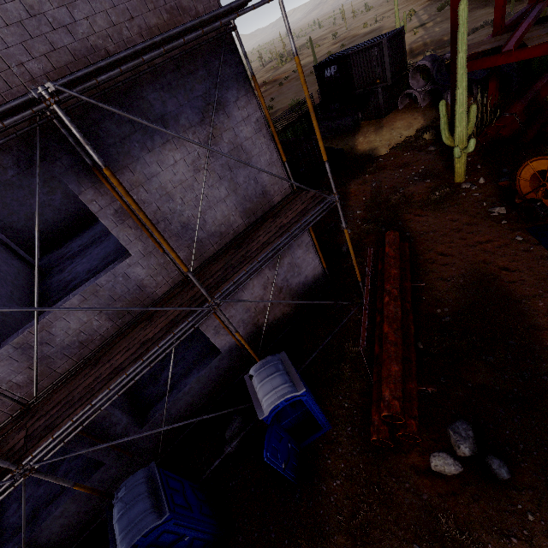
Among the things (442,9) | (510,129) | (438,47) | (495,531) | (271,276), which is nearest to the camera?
(495,531)

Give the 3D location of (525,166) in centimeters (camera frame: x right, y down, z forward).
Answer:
(818, -350, 891)

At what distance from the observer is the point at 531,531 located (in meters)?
4.72

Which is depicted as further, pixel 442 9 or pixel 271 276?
pixel 442 9

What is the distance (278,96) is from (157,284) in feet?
243

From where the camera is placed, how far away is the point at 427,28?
182 feet

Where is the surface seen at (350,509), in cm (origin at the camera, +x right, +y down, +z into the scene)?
(163, 501, 584)

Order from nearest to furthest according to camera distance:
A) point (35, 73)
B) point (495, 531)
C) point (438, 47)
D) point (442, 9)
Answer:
point (35, 73), point (495, 531), point (438, 47), point (442, 9)

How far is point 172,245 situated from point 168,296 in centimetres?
122

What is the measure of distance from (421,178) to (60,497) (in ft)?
58.6

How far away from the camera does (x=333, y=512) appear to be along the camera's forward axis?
591cm

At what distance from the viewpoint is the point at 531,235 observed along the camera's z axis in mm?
8930

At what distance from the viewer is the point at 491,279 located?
27.5 feet

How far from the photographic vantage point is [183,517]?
5.50 meters

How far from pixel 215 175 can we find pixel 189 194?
81cm

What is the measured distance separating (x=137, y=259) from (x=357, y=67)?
857 inches

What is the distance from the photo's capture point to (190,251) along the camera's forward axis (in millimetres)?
6848

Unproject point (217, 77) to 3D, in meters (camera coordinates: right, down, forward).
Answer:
(-1.25, -4.31, 6.01)

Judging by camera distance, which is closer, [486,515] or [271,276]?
[486,515]

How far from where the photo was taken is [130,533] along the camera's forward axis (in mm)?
4945

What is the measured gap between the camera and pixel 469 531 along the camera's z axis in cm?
499

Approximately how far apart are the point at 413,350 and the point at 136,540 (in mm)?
7078

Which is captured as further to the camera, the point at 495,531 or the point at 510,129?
the point at 510,129
